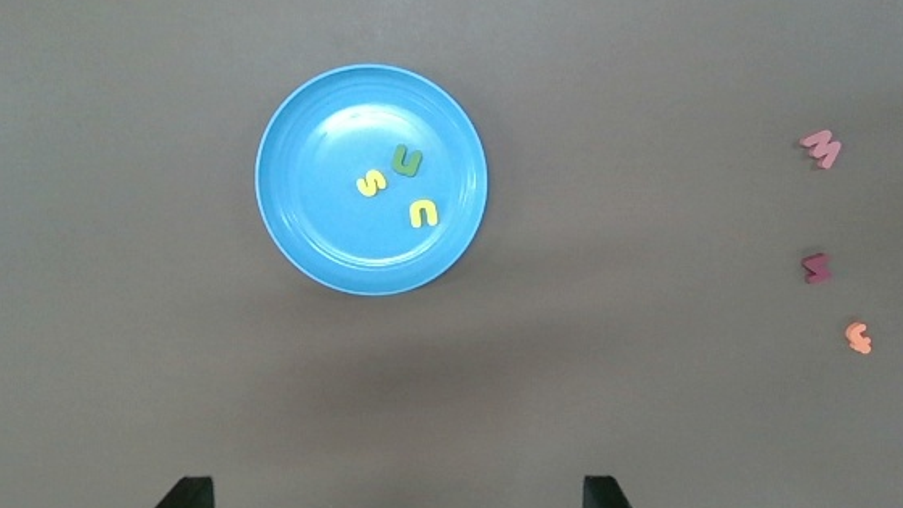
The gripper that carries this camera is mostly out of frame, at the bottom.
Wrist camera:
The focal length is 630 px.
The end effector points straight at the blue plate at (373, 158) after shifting 4.9 centimeters left and 11.1 centimeters up.
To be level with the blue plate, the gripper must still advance 39.4 centimeters.
